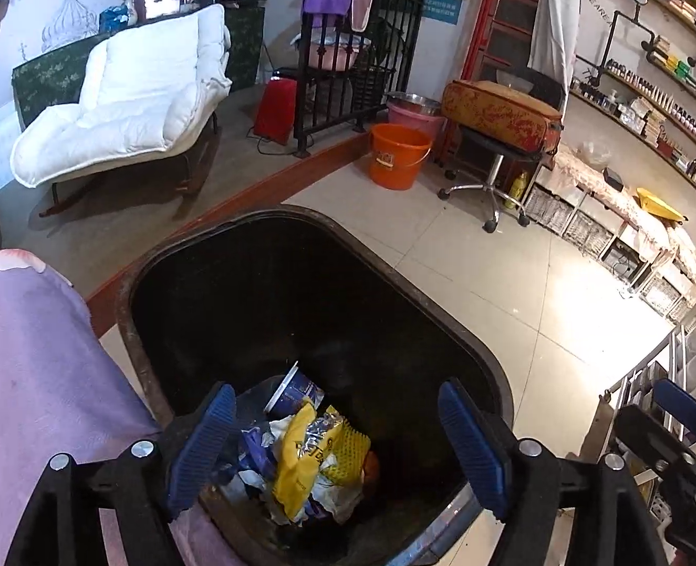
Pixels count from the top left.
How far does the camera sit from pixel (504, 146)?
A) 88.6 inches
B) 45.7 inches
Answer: B
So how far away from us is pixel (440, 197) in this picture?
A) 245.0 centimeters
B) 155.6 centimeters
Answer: B
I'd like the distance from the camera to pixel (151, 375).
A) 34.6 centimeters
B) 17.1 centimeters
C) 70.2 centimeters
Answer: B
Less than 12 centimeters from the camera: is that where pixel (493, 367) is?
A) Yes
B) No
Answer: B
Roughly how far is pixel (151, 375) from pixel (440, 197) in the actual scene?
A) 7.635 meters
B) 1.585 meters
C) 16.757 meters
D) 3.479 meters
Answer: B
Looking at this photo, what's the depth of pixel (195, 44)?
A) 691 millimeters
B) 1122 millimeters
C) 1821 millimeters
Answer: B
